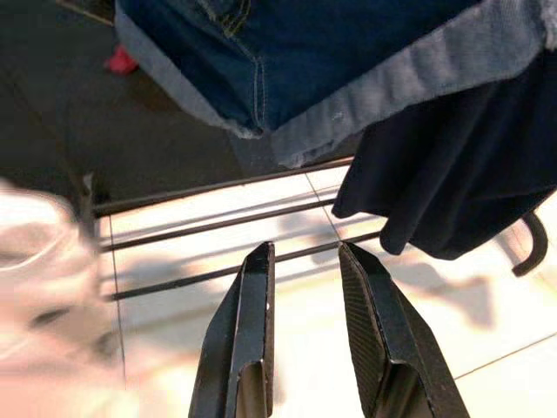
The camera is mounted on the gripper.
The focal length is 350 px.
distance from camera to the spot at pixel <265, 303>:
3.1 in.
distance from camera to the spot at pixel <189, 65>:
12.3 in.
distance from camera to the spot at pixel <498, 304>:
33.0 in.
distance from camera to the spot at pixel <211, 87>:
12.4 in.
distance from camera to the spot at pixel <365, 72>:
8.7 in.
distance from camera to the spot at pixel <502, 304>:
32.9 in.
